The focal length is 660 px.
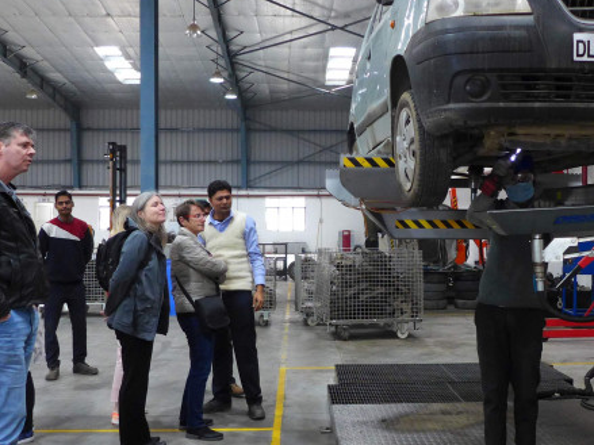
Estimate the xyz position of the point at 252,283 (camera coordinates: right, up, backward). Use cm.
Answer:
(-32, -44, -484)

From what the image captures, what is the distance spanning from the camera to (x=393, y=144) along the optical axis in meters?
3.18

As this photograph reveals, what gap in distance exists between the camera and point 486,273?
3.06m

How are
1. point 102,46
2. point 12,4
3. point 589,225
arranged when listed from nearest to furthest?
point 589,225, point 12,4, point 102,46

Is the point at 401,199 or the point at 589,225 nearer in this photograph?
the point at 589,225

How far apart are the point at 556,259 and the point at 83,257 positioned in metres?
4.68

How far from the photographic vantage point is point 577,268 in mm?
3142

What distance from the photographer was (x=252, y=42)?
1680cm

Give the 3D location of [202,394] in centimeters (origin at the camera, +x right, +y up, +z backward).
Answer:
(-61, -112, -437)

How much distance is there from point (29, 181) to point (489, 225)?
2454 cm

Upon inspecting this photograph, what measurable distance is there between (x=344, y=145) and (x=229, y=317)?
1987cm

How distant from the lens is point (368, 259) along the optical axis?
839 cm

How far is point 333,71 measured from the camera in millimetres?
19200

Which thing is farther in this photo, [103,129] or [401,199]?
[103,129]

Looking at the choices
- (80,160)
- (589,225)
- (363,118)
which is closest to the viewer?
(589,225)

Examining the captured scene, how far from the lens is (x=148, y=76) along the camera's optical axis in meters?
9.98

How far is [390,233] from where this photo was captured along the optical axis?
11.9 feet

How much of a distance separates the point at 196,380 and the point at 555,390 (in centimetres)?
239

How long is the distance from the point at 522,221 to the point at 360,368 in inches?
120

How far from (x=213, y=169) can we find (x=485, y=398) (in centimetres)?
2233

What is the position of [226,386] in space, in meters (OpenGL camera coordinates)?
(-0.52, -1.22, -5.00)

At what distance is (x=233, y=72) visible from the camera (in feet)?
61.8

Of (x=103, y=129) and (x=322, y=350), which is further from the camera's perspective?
(x=103, y=129)
